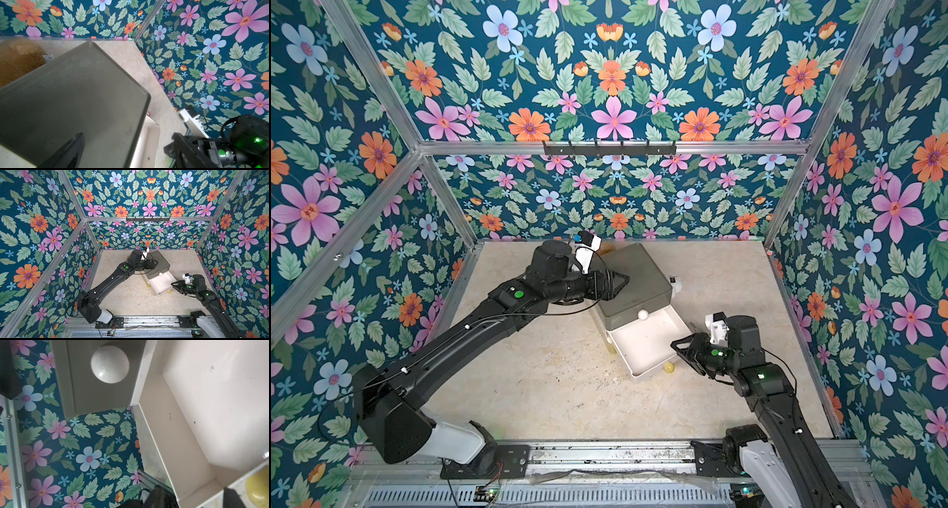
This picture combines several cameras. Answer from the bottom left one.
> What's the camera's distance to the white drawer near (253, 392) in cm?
12.8
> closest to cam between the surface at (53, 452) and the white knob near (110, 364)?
white knob near (110, 364)
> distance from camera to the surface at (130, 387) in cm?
21.4
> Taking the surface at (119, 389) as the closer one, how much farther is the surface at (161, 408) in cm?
3.9
